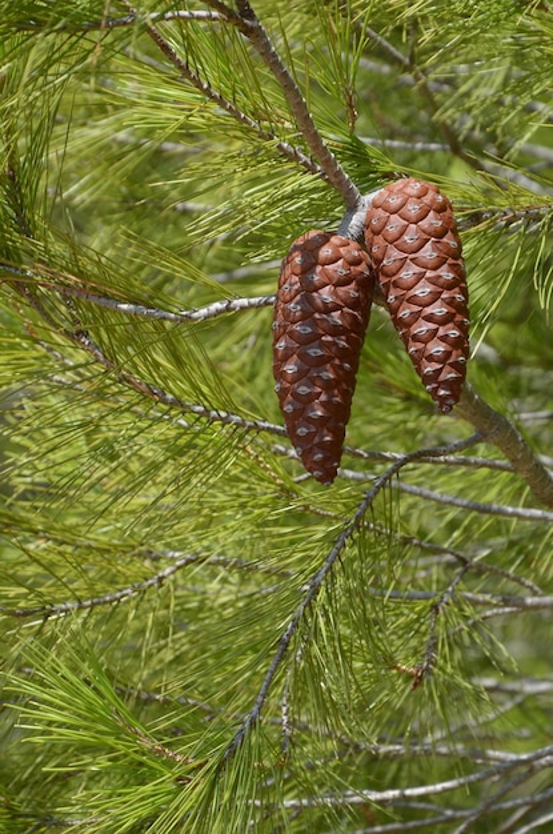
So how far away from us is the pine tree branch at pixel (321, 581) in this picture?

About 72.4 centimetres

So how far away from us is the pine cone at pixel (319, 343) in this picture?

About 66.3 centimetres

So how far away from us is the cluster of pine cones in this picture?

About 66.8 centimetres

